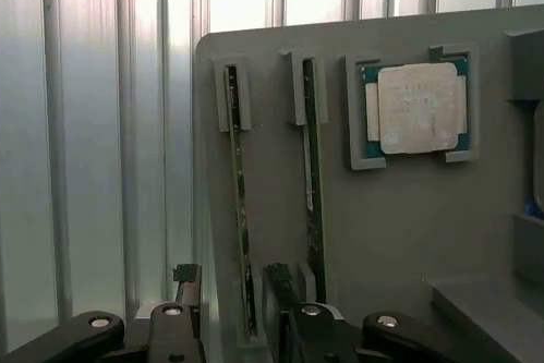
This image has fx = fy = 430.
Query: Determine whether the square silver processor at (420, 108) is narrower than 17 mm.
A: Yes
B: No
Result: B
